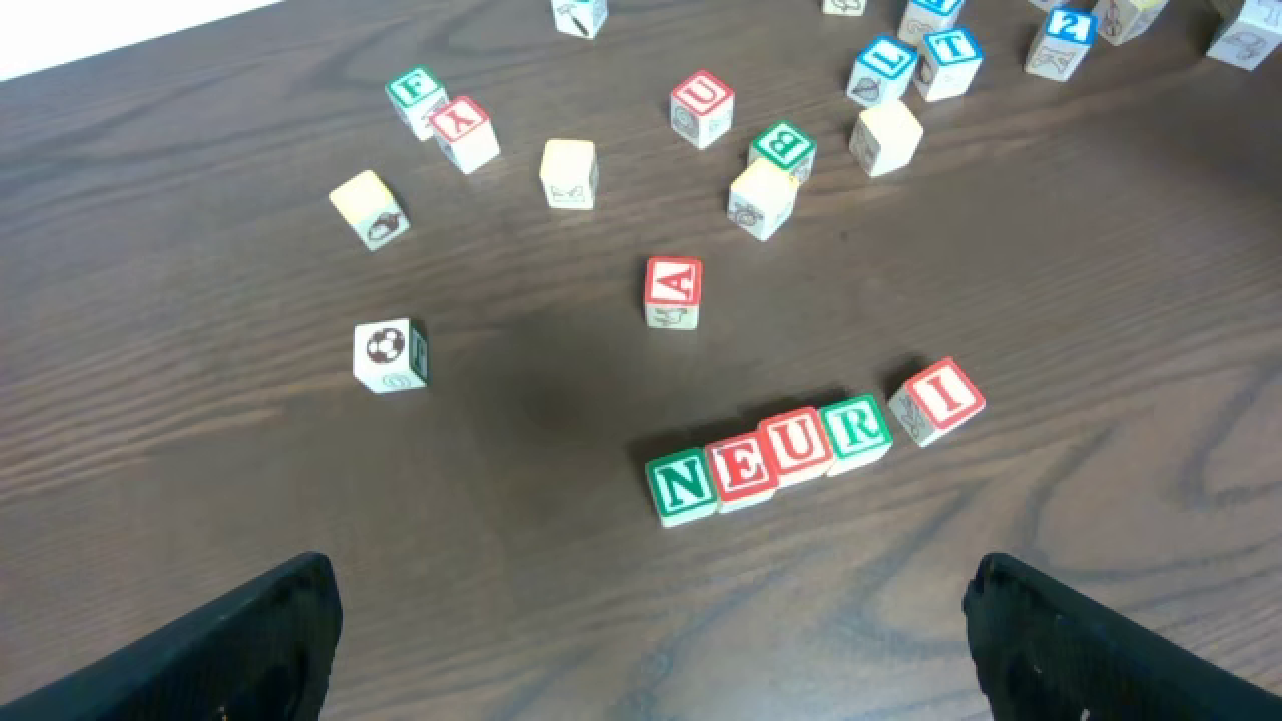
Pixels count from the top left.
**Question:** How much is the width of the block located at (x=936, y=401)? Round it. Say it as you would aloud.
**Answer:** four centimetres

